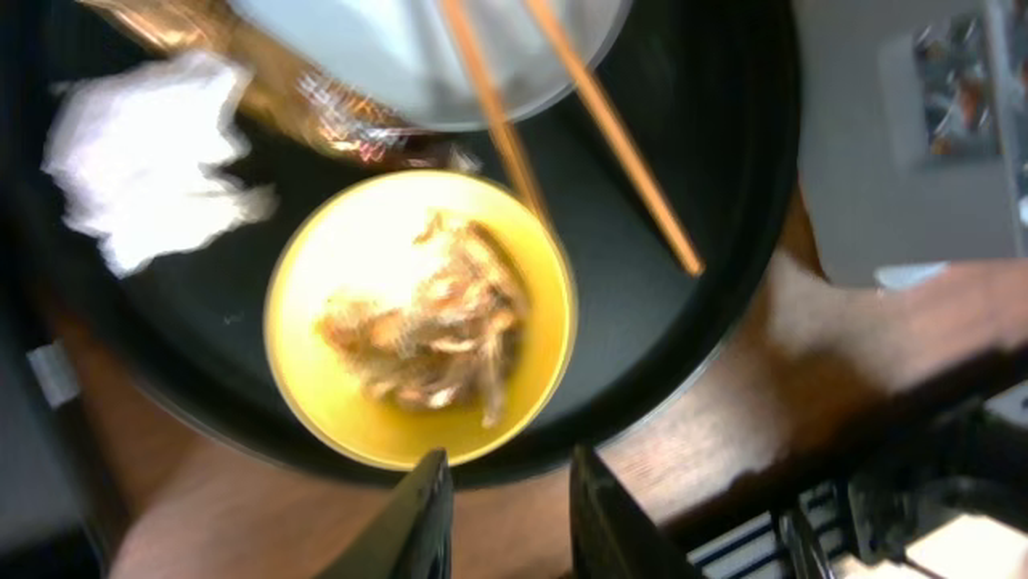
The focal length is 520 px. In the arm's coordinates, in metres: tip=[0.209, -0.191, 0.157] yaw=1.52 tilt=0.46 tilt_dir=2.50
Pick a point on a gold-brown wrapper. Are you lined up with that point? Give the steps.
Gold-brown wrapper: pixel (297, 102)
Spot straight below the gripper: (427, 342)
Gap right in the picture ≈ -0.051 m
Gap up in the picture ≈ 0.098 m
Picture right, in the arm's axes = (cos(yaw), sin(yaw)) = (cos(1.52), sin(1.52)) = (0.051, 0.999)
Picture up, in the arm's axes = (-sin(yaw), cos(yaw)) = (-0.999, 0.051)
Move = gap right · picture right + gap up · picture up = -0.051 · (0.051, 0.999) + 0.098 · (-0.999, 0.051) = (-0.101, -0.046) m
Goal = tip + move = (0.209, -0.191) + (-0.101, -0.046) = (0.108, -0.237) m
Distance to move = √((-0.101)² + (-0.046)²) = 0.111 m
Lined up (within 0.02 m)? 0.111 ≥ 0.02, so no
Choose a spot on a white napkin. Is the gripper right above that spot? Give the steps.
White napkin: pixel (145, 135)
Spot straight below the gripper: (427, 342)
Gap right in the picture ≈ -0.103 m
Gap up in the picture ≈ 0.081 m
Picture right, in the arm's axes = (cos(yaw), sin(yaw)) = (cos(1.52), sin(1.52)) = (0.051, 0.999)
Picture up, in the arm's axes = (-sin(yaw), cos(yaw)) = (-0.999, 0.051)
Move = gap right · picture right + gap up · picture up = -0.103 · (0.051, 0.999) + 0.081 · (-0.999, 0.051) = (-0.086, -0.099) m
Goal = tip + move = (0.209, -0.191) + (-0.086, -0.099) = (0.123, -0.290) m
Distance to move = √((-0.086)² + (-0.099)²) = 0.131 m
Lined up (within 0.02 m)? 0.131 ≥ 0.02, so no
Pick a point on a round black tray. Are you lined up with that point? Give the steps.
Round black tray: pixel (697, 69)
Spot straight below the gripper: (427, 342)
Gap right in the picture ≈ 0.148 m
Gap up in the picture ≈ 0.141 m
Picture right, in the arm's axes = (cos(yaw), sin(yaw)) = (cos(1.52), sin(1.52)) = (0.051, 0.999)
Picture up, in the arm's axes = (-sin(yaw), cos(yaw)) = (-0.999, 0.051)
Move = gap right · picture right + gap up · picture up = 0.148 · (0.051, 0.999) + 0.141 · (-0.999, 0.051) = (-0.133, 0.155) m
Goal = tip + move = (0.209, -0.191) + (-0.133, 0.155) = (0.076, -0.036) m
Distance to move = √((-0.133)² + 0.155²) = 0.204 m
Lined up (within 0.02 m)? 0.204 ≥ 0.02, so no
